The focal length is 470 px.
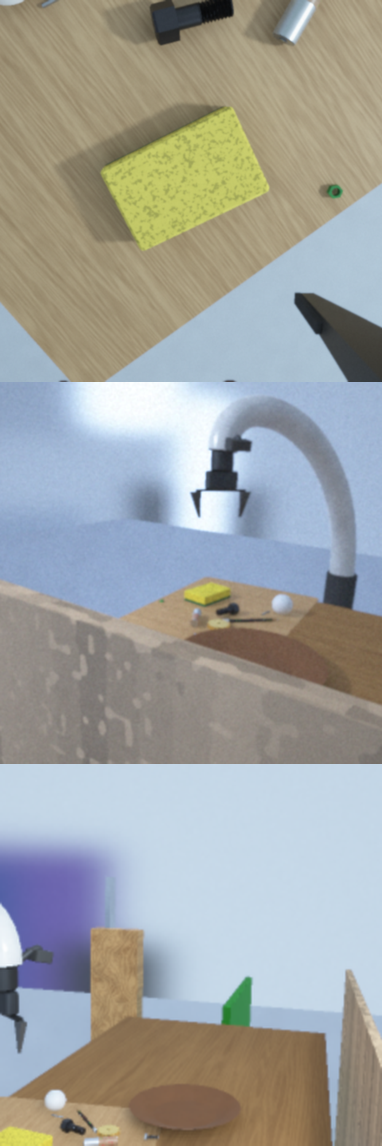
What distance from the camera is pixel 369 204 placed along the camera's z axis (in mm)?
1141

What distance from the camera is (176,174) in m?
0.336

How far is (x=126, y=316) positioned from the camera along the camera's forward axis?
0.381m

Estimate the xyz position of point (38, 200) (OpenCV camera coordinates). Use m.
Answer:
(-0.119, 0.007, 0.356)

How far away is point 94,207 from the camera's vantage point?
0.362 meters

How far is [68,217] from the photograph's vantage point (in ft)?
1.185

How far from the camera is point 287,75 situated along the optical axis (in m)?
0.357

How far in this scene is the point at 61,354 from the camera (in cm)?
38.2

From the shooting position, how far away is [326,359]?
47.47 inches

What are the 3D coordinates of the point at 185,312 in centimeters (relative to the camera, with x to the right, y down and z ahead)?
(-0.5, 9.9, 38.4)

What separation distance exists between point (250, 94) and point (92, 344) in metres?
0.236

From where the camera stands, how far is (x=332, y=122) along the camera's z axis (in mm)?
367

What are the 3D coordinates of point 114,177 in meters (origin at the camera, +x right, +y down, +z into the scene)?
(-0.055, -0.010, 0.333)
